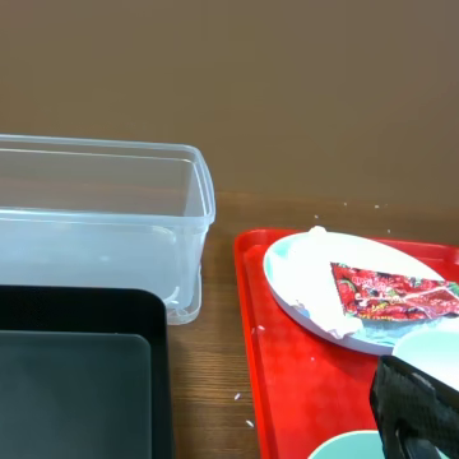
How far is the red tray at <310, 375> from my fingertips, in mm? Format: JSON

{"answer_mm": 260}

